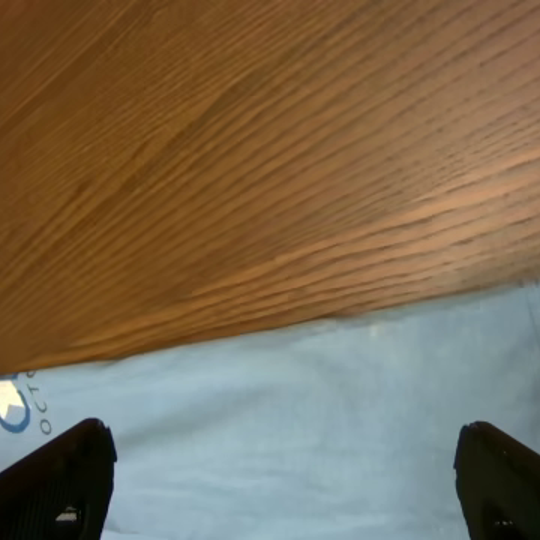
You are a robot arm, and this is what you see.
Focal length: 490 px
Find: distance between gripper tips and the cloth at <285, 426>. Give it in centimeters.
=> Approximately 23.2 centimeters
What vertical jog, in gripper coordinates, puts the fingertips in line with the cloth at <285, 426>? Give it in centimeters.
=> Down: 15.4 centimeters
